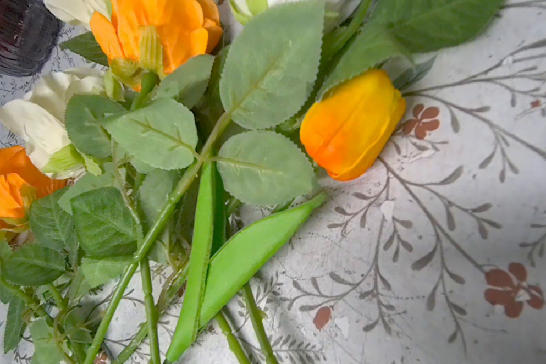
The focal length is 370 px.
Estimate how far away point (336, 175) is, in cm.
16.0
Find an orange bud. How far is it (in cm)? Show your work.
Pixel: (351, 123)
Endpoints: (313, 158), (399, 92)
Size in the image = √((399 - 313)² + (158 - 92)²) = 108 px
True size ≈ 4.3 cm
Distance = focal length × true size / size in the image = 370 × 4.3 / 108 = 14.7 cm
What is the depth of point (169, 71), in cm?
22.0
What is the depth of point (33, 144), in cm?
27.1
